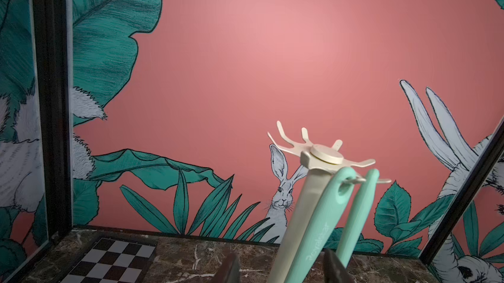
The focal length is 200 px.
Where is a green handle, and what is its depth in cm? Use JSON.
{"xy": [333, 201], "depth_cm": 13.1}
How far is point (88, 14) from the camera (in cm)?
37.9
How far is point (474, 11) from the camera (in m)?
0.549
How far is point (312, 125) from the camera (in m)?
0.557
